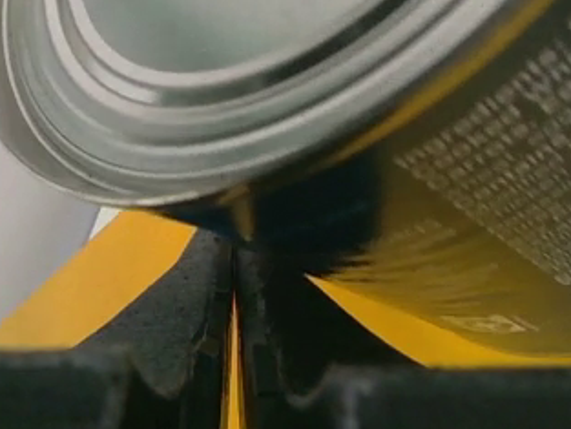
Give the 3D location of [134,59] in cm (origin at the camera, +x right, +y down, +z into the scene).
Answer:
(-1.7, -1.8, 7.9)

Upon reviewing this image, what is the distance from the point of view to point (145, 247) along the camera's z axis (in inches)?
8.44

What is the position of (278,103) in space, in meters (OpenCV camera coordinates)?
(-0.001, -0.011, 0.068)

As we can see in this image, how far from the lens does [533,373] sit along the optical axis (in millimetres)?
36

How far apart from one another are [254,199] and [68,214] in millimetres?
786

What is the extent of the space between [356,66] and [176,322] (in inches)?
1.58

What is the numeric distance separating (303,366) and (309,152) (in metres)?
0.022

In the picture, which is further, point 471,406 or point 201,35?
point 201,35

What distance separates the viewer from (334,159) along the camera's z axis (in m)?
0.068

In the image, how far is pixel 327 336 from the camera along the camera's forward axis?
0.084 m

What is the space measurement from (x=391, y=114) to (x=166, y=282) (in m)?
0.049

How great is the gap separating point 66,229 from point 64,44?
2.525 feet

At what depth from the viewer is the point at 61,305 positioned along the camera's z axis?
228mm

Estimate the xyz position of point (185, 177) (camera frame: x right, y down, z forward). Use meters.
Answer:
(-0.010, -0.004, 0.073)

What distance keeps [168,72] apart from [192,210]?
1.5 centimetres

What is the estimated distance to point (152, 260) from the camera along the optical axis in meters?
0.211

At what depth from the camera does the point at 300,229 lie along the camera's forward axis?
0.084m

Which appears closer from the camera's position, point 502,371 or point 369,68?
point 502,371

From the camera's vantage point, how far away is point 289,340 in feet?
0.269

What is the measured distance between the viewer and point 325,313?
9.1 centimetres
